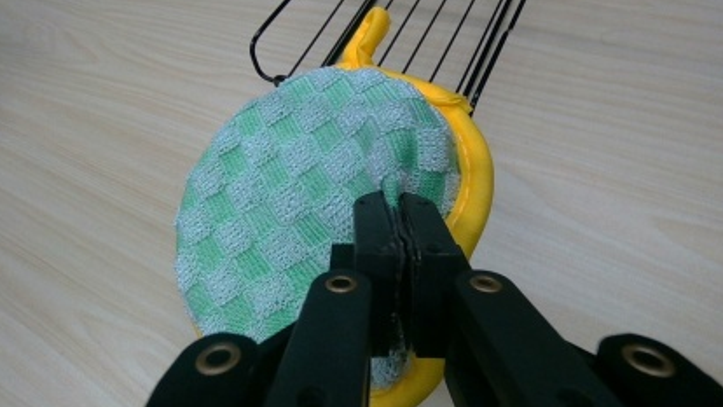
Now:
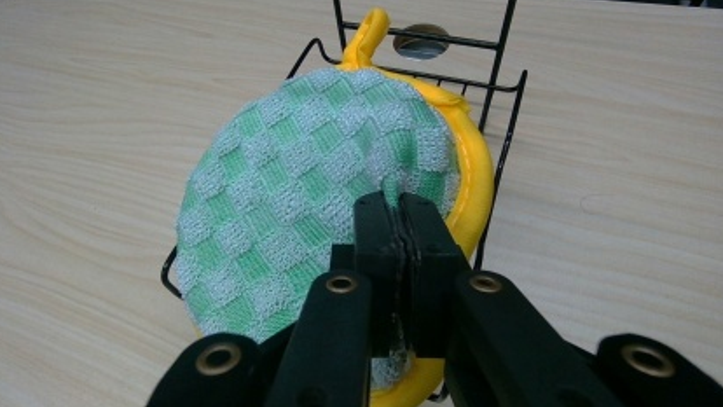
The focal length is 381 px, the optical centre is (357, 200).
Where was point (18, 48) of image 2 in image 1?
out of view
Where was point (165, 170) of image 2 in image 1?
[236, 13]
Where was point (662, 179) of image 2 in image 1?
[680, 19]
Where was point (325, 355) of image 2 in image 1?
on the gripper
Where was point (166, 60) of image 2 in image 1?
out of view
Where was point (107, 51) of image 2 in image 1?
out of view
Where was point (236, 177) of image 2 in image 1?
moved
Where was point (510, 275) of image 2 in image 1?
[530, 86]
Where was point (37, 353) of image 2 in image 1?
[141, 135]
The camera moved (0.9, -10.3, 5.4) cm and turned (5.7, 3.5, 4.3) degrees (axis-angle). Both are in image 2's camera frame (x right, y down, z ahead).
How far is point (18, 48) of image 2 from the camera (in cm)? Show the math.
In image 1: out of view, so can't triangulate
Estimated depth ≈ 42.6 cm
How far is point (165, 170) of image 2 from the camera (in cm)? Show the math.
In image 1: (236, 13)
Lens distortion: small
With the camera's turn undone = (236, 13) rotated by (-5.7, -3.5, -4.3) degrees = (203, 65)
Parallax in y = 65 − 170 = -105 px
Pixels from centre = 65 − 200 = -135 px
Depth = (focal length × move down − pixels from centre × move ahead) / parallax = (381 × (-10.3) − (-135) × 5.4) / (-105) = (-3924.3 − (-729)) / (-105) = -3195.3 / (-105) = 30.4 cm
